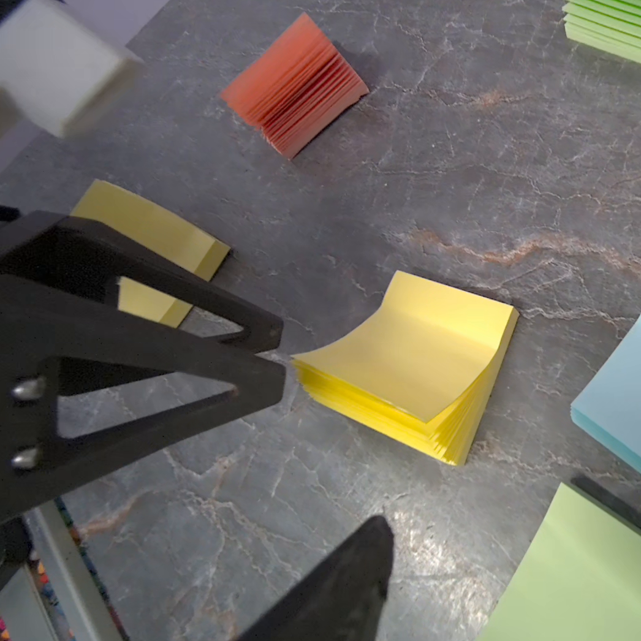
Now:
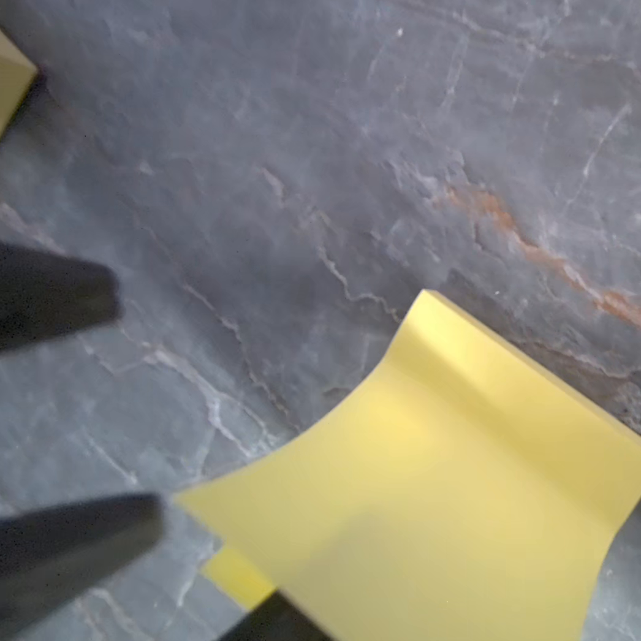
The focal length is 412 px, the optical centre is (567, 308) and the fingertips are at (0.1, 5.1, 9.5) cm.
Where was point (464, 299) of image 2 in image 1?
[419, 274]
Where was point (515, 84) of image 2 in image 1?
[435, 187]
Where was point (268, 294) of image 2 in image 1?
[327, 308]
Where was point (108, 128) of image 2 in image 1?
[258, 262]
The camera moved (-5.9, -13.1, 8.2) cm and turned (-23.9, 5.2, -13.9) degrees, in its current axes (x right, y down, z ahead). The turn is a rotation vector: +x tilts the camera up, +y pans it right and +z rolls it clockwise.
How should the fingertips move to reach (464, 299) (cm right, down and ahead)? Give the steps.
In image 1: (419, 274)
Lens distortion: small
Without the rotation = (419, 274) rotated by (23.9, -5.2, 13.9) degrees = (386, 29)
Shift in y = 29 - 299 = -270 px
Pixels from centre = 29 - 308 = -279 px
Depth = (focal length * move down - pixels from centre * move ahead) / shift = (412 * (-13.1) - (-279) * 8.2) / (-270) = (-5397.2 - (-2287.8)) / (-270) = -3109.4 / (-270) = 11.5 cm
Right of the camera = (x - centre x) * depth / focal length = (464 - 567) * 11.5 / 412 = -2.9 cm
Down from the camera = (y - centre y) * depth / focal length = (299 - 308) * 11.5 / 412 = -0.3 cm
From the fingertips = (right, down, depth) - fingertips = (-2.9, -0.3, 11.5) - (0.1, 5.1, 9.5) = (-3.0, -5.4, 2.0) cm
Is that point where the fingertips would close? no
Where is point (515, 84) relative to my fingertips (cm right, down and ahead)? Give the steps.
In image 1: (435, 187)
Lens distortion: small
Without the rotation = (435, 187) rotated by (23.9, -5.2, 13.9) degrees = (417, -97)
Shift in y = -97 - 84 = -181 px
Pixels from centre = -97 - 308 = -405 px
Depth = (focal length * move down - pixels from centre * move ahead) / shift = (412 * (-13.1) - (-405) * 8.2) / (-181) = (-5397.2 - (-3321)) / (-181) = -2076.2 / (-181) = 11.5 cm
Right of the camera ≈ -1.5 cm
Down from the camera ≈ -5.8 cm
From the fingertips = (right, down, depth) - fingertips = (-1.5, -5.8, 11.5) - (0.1, 5.1, 9.5) = (-1.6, -10.9, 2.0) cm
Is that point where the fingertips would close? no
